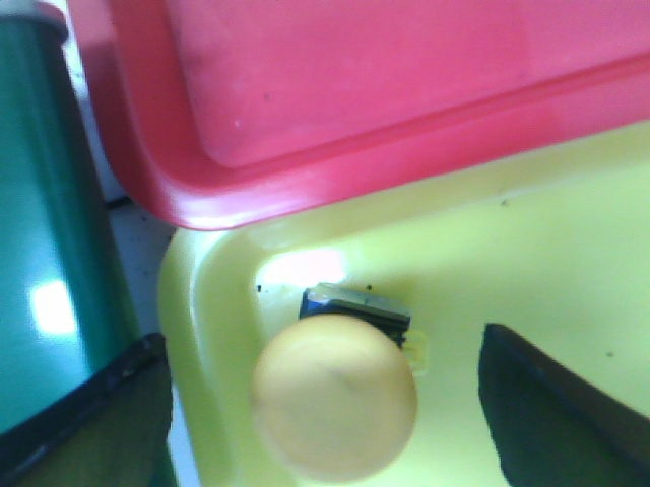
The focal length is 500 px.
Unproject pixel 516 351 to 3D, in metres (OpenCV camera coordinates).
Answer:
(0.038, 0.023, 0.099)

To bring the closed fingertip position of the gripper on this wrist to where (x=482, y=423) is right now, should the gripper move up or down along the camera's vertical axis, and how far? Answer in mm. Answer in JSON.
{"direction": "down", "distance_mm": 39}

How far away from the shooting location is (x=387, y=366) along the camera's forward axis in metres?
0.111

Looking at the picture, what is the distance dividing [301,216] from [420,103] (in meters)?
0.064

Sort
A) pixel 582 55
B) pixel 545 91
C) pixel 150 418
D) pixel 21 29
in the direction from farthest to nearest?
pixel 582 55 > pixel 545 91 > pixel 21 29 > pixel 150 418

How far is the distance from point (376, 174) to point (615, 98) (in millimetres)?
74

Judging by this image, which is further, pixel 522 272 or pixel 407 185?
pixel 522 272

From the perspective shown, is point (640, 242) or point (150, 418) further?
point (640, 242)

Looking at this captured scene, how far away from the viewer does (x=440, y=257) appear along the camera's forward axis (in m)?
0.185

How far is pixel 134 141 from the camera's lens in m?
0.162

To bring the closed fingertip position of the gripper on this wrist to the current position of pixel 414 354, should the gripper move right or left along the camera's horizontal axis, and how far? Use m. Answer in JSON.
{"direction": "right", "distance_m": 0.025}

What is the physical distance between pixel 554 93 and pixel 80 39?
0.492ft

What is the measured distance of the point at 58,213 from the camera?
0.415 feet

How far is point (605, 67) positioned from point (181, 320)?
163 mm

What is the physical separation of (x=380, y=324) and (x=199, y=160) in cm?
8.6

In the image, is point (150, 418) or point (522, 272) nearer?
point (150, 418)

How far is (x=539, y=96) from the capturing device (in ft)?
0.504

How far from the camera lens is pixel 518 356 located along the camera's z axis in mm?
96

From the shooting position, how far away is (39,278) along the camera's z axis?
0.412 ft

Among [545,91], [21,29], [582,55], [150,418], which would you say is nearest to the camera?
[150,418]

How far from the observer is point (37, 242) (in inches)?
4.95

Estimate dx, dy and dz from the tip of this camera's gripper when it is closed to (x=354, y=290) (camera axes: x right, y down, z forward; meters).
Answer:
(0.009, -0.010, 0.071)

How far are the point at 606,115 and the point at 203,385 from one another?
0.495ft

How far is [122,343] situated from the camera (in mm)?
131

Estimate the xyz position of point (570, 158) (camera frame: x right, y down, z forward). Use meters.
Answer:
(0.082, -0.024, 0.166)

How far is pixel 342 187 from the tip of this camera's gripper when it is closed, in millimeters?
62

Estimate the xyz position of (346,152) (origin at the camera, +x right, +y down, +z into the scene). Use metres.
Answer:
(0.008, -0.025, 0.160)
